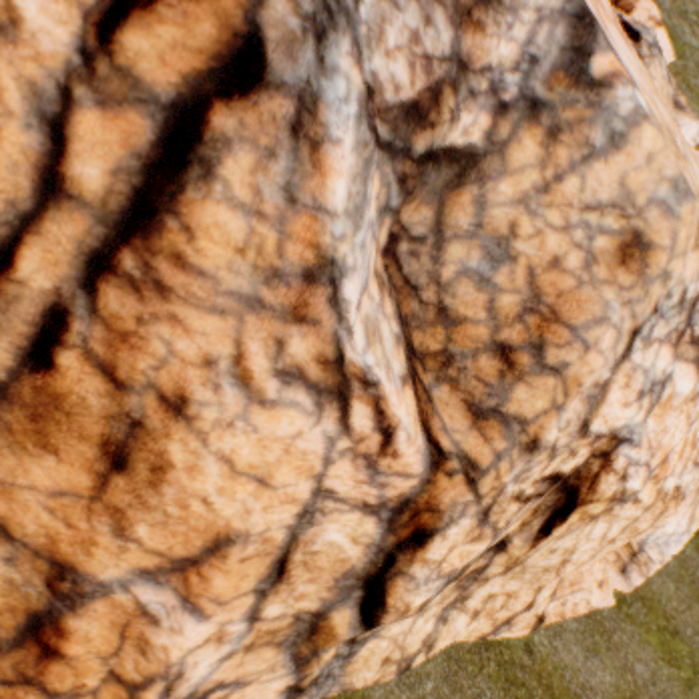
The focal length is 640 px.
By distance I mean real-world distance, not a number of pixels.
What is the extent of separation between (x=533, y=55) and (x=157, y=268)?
165 inches

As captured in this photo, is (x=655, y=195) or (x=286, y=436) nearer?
(x=286, y=436)

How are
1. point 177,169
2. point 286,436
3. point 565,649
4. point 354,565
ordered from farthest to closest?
point 565,649 → point 354,565 → point 286,436 → point 177,169

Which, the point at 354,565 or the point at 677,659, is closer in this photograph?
the point at 354,565

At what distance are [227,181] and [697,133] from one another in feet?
39.6

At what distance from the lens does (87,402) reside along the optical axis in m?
5.97

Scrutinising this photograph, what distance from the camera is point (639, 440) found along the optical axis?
7448mm

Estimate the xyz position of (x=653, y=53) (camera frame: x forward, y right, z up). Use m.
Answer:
(12.95, 6.16, 5.86)

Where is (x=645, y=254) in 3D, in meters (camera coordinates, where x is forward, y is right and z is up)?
(6.66, 3.18, 1.00)

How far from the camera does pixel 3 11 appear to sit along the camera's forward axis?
560 cm

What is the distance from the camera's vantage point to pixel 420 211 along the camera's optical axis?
680cm

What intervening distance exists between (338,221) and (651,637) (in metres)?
9.71

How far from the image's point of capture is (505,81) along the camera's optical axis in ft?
21.8

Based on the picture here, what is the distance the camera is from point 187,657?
6.57 meters

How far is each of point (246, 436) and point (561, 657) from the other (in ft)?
23.4

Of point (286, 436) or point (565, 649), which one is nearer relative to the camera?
point (286, 436)

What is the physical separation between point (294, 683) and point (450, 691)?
2550mm

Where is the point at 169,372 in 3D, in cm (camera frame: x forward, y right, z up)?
(581, -150, -24)

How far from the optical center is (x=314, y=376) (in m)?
5.86

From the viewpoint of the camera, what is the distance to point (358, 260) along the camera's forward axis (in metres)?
5.90

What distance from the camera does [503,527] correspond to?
23.4 ft

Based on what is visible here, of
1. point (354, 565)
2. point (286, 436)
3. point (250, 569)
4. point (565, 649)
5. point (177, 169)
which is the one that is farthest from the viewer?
point (565, 649)

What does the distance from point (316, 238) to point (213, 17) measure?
1.71 m
